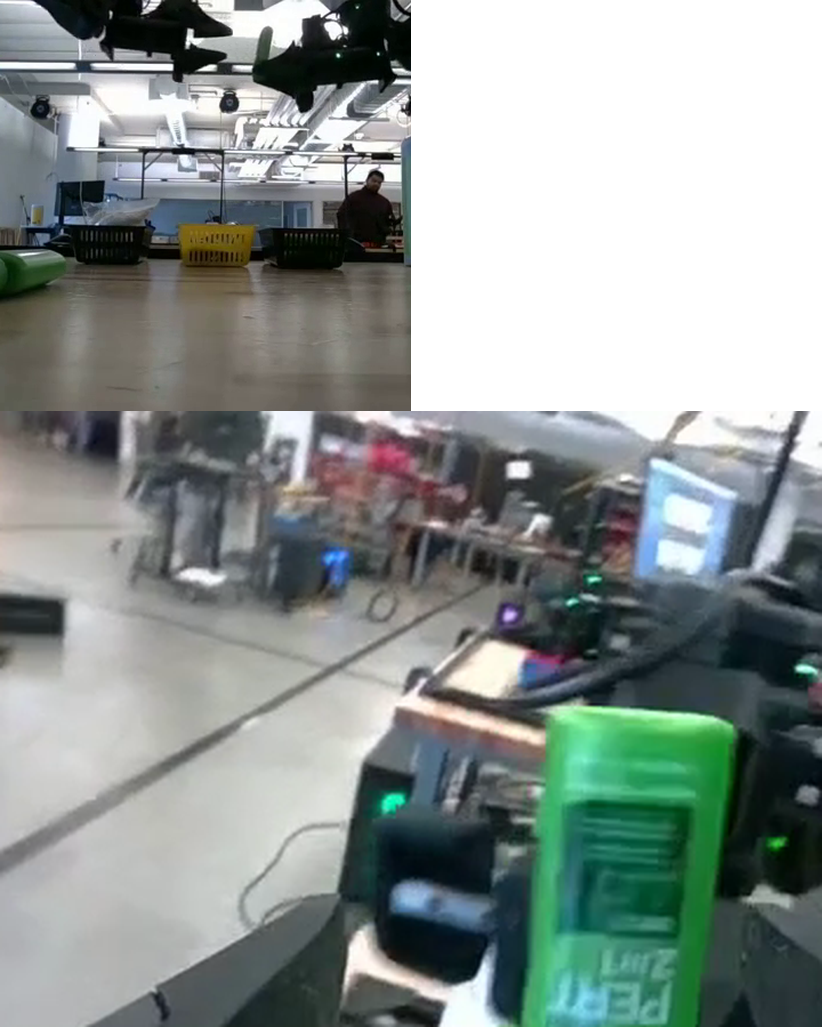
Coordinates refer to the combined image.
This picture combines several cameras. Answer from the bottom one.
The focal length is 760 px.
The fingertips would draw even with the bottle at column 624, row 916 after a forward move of 0.051 m.
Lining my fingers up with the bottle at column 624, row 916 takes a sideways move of 0.022 m right.
